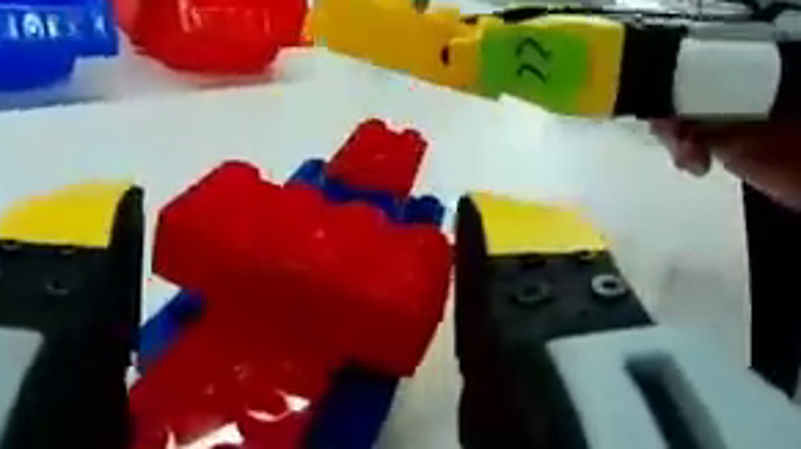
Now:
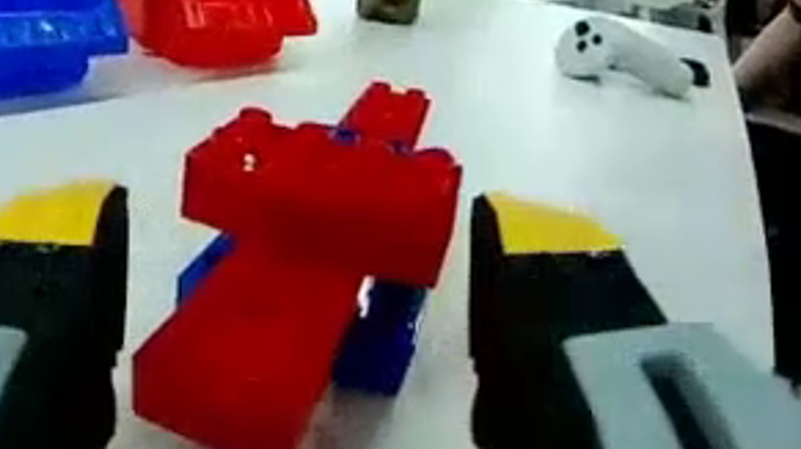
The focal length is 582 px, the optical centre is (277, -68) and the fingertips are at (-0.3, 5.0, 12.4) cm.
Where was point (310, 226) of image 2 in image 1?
[291, 295]
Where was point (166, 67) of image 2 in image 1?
[158, 70]
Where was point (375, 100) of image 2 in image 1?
[369, 139]
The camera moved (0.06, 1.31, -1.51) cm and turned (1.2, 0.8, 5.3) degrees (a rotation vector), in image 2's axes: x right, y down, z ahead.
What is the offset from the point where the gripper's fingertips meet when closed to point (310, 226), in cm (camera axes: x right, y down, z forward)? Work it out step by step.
Match in image 1: (291, 295)
Lens distortion: too large to triangulate
Estimated depth ≈ 11.4 cm
Right of the camera ≈ 0.7 cm
Down from the camera ≈ 6.3 cm
From the fingertips = (right, down, depth) - fingertips = (0.7, 6.3, 11.4) - (-0.3, 5.0, 12.4) = (1.0, 1.3, -1.0) cm
Would closing now pinch that exact spot? maybe
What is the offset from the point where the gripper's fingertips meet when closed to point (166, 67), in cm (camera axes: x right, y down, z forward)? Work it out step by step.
Match in image 1: (158, 70)
Lens distortion: small
With the camera's turn undone = (158, 70) rotated by (-1.2, -0.8, -5.3) degrees = (163, 94)
Disparity in y = 94 - 67 = 27 px
Pixels from centre = 94 - (-68) = 162 px
Depth = (focal length × move down - pixels from centre × move ahead) / disparity = (582 × 1.31 - 162 × (-1.51)) / 27 = (762.42 - (-244.62)) / 27 = 1007.04 / 27 = 37.3 cm
Right of the camera ≈ -7.4 cm
Down from the camera ≈ 8.9 cm
From the fingertips = (right, down, depth) - fingertips = (-7.4, 8.9, 37.3) - (-0.3, 5.0, 12.4) = (-7.1, 3.9, 24.9) cm
Would closing now pinch that exact spot? no
